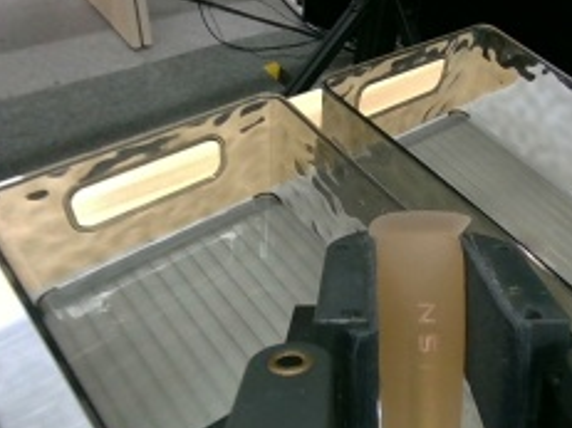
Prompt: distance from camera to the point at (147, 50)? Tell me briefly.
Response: The z-distance from the camera to the point at (147, 50) is 1.72 meters.

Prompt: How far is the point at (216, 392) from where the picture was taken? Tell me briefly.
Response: The distance between the lens and the point at (216, 392) is 0.26 meters.

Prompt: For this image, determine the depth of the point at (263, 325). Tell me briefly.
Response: Measured from the camera, the point at (263, 325) is 0.29 meters away.

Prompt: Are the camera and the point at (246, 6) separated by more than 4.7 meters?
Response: No.

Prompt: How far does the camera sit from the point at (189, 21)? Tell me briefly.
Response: From where the picture was taken, the point at (189, 21) is about 1.86 meters away.

